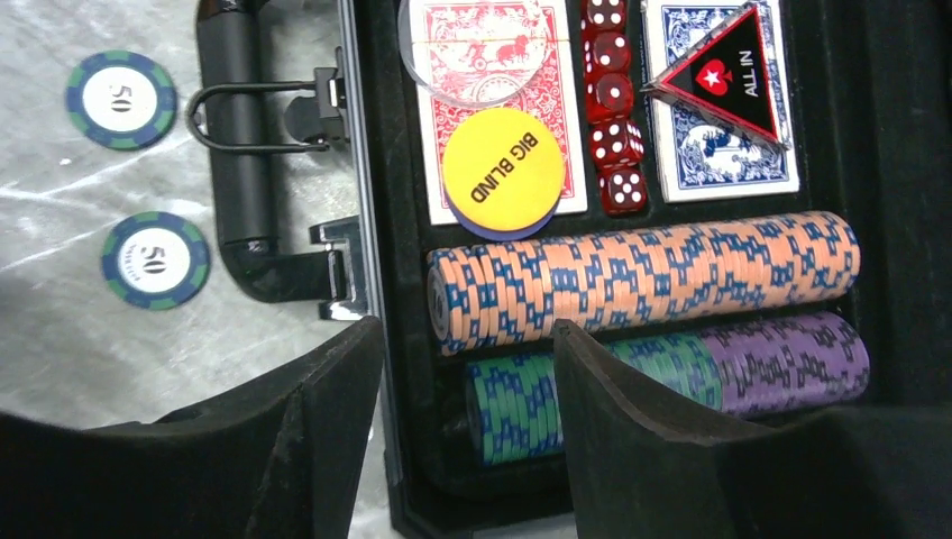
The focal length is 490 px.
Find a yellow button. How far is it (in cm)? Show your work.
Pixel: (504, 162)
Edge pixels: (459, 126), (547, 214)
Span in pixels = √((547 - 459)² + (214 - 126)²) = 124 px
Actual span ≈ 4.8 cm
Depth = focal length · actual span / span in pixels = 490 · 4.8 / 124 = 19.0 cm
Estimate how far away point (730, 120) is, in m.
0.205
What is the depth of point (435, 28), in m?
0.187
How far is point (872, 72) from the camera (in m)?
0.196
